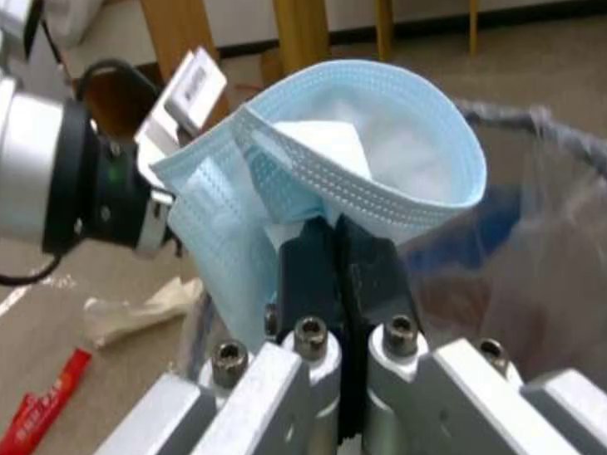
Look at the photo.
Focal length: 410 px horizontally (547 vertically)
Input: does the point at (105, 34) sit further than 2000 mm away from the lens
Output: No
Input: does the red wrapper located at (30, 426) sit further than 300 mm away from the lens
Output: Yes
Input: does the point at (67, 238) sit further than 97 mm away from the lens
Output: Yes
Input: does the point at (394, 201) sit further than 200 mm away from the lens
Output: No
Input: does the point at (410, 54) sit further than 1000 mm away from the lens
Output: Yes
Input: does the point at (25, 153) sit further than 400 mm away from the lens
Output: No
